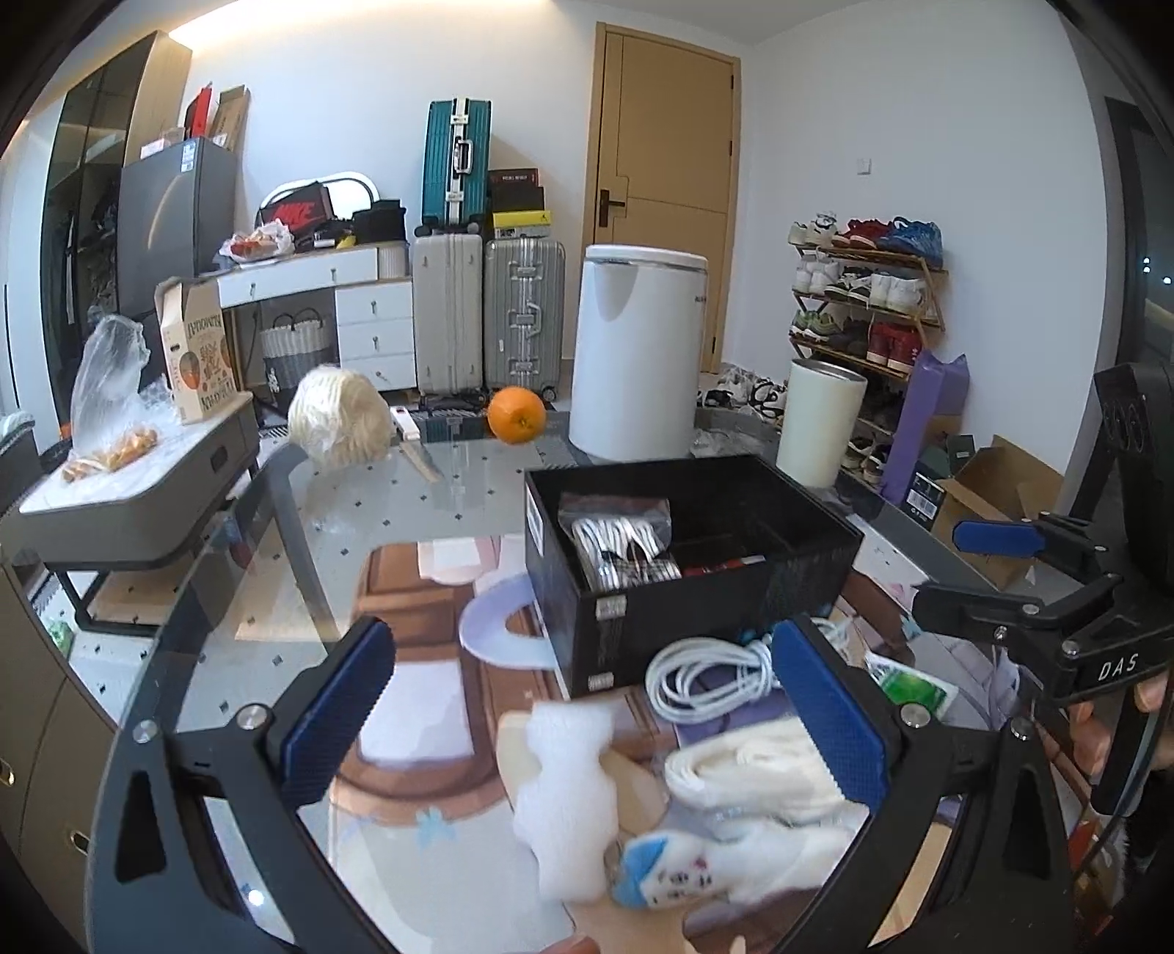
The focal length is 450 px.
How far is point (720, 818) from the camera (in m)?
0.14
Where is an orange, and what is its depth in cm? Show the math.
Pixel: (515, 409)
Endpoints: (488, 414), (545, 414)
Size in pixels = 545 - 488 = 57 px
Physical size: about 6.2 cm
Distance from the camera = focal length * physical size / size in pixels = 450 * 6.2 / 57 = 48.9 cm
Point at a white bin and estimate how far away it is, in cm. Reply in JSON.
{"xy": [642, 303], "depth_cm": 40.5}
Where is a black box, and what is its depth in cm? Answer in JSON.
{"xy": [731, 508], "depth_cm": 33.9}
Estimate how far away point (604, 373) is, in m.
0.45
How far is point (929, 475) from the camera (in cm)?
114.4
